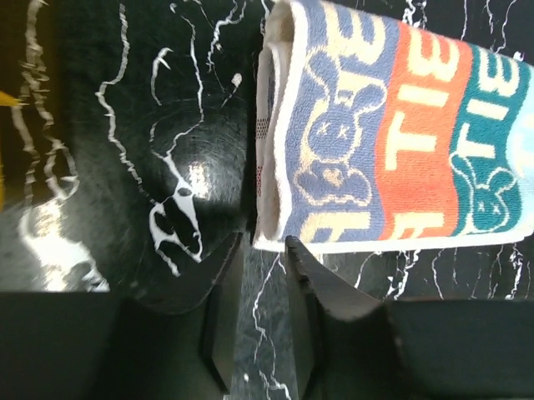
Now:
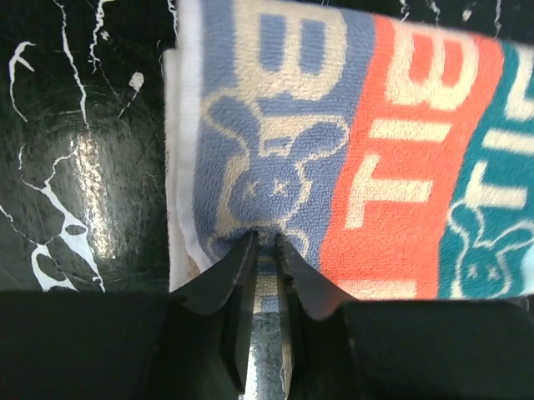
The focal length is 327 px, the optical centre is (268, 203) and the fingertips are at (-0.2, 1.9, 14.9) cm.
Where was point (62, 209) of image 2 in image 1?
[177, 174]
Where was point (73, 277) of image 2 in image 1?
[179, 232]
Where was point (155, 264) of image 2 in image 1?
[241, 222]
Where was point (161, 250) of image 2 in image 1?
[246, 210]
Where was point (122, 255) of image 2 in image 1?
[217, 214]
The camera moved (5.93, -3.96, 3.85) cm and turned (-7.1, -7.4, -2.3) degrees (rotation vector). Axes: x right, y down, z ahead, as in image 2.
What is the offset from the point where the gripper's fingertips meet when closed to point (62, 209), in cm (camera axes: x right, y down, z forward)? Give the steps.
Match in image 1: (177, 174)
Lens distortion: small
Without the rotation = (177, 174) rotated by (7.1, 7.4, 2.3) degrees = (222, 131)
Disparity in x = 222 − 62 = 160 px
Pixels from centre = 222 − 268 = -46 px
Depth = (focal length × move right − pixels from centre × move ahead) / disparity = (327 × 5.93 − (-46) × 3.85) / 160 = (1939.11 − (-177.1)) / 160 = 2116.21 / 160 = 13.2 cm
Right of the camera = (x − centre x) × depth / focal length = (62 − 268) × 13.2 / 327 = -8.3 cm
Down from the camera = (y − centre y) × depth / focal length = (209 − 203) × 13.2 / 327 = 0.2 cm
Offset = (right, down, depth) − fingertips = (-8.3, 0.2, 13.2) − (-0.2, 1.9, 14.9) = (-8.1, -1.7, -1.7) cm
Would the fingertips close on that exact spot? no
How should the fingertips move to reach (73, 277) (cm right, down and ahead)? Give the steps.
Match in image 1: (179, 232)
Lens distortion: small
Without the rotation = (179, 232) rotated by (7.1, 7.4, 2.3) degrees = (223, 188)
Disparity in x = 223 − 73 = 150 px
Pixels from centre = 223 − 268 = -45 px
Depth = (focal length × move right − pixels from centre × move ahead) / disparity = (327 × 5.93 − (-45) × 3.85) / 150 = (1939.11 − (-173.25)) / 150 = 2112.36 / 150 = 14.1 cm
Right of the camera = (x − centre x) × depth / focal length = (73 − 268) × 14.1 / 327 = -8.4 cm
Down from the camera = (y − centre y) × depth / focal length = (277 − 203) × 14.1 / 327 = 3.2 cm
Offset = (right, down, depth) − fingertips = (-8.4, 3.2, 14.1) − (-0.2, 1.9, 14.9) = (-8.2, 1.3, -0.8) cm
Would the fingertips close on that exact spot? no
